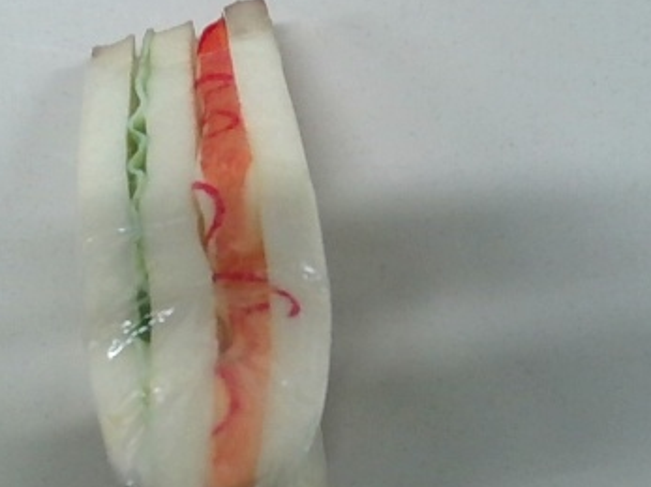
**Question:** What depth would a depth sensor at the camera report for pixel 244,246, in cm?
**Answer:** 14.0 centimetres

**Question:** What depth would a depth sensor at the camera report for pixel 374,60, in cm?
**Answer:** 20.9 centimetres

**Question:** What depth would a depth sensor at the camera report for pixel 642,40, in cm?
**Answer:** 21.7 centimetres

